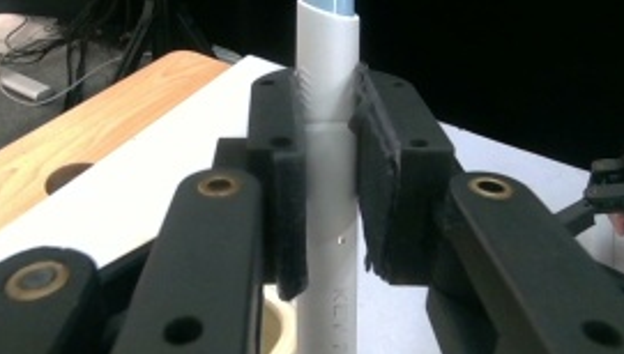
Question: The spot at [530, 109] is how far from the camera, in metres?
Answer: 1.121 m

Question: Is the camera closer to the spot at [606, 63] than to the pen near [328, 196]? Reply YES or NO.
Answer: NO

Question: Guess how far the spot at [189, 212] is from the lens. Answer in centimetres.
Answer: 6.9 cm

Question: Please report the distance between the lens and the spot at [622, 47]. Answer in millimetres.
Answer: 984 mm

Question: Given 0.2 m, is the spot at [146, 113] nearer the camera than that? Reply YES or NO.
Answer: NO

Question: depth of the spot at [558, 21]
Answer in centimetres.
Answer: 101.1 cm

